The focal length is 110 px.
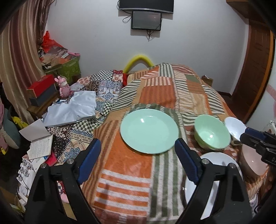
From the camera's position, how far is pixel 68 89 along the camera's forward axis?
0.805 meters

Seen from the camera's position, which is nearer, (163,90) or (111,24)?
(163,90)

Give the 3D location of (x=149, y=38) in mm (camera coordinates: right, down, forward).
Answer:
(163, -1043, 1248)

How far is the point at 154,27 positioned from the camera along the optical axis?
108.6cm

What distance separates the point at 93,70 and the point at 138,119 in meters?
1.563

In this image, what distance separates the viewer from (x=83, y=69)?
1.521m

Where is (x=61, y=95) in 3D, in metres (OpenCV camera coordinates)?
(-0.684, -0.139, 0.755)

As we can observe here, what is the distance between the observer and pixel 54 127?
19.26 inches

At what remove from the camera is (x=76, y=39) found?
116.3 cm

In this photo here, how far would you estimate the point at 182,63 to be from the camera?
1.481m

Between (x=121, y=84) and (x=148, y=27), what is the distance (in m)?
0.920

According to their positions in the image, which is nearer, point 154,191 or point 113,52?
point 154,191

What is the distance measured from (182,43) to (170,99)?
136.2 centimetres

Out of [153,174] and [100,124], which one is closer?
[153,174]

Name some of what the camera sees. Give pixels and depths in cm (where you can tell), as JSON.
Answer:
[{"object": "green bowl", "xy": [212, 134], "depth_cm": 30.7}, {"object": "small white bowl", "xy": [235, 125]}, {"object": "striped orange blanket", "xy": [127, 165], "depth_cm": 23.7}, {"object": "pink toy rabbit", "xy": [64, 87], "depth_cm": 74.9}, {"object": "patchwork quilt", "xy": [98, 97], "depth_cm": 78.0}, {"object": "notebook", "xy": [40, 143]}]

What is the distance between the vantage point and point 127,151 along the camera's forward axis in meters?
0.270

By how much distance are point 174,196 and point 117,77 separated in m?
0.999

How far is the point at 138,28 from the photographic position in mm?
1102
